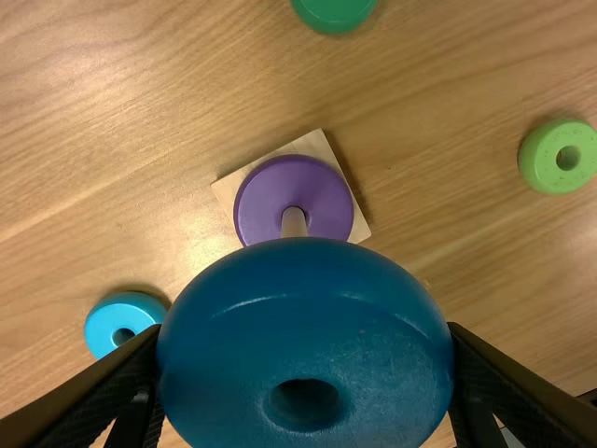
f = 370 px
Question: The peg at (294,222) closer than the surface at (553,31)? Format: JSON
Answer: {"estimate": true}

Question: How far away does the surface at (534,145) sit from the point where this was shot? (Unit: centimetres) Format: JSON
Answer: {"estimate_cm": 25.0}

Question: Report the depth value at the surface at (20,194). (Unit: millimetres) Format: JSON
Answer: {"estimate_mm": 257}

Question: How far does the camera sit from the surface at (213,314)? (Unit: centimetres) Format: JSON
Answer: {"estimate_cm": 7.2}

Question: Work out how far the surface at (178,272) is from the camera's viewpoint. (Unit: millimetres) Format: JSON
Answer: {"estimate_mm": 278}

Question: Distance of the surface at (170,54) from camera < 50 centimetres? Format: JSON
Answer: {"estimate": true}

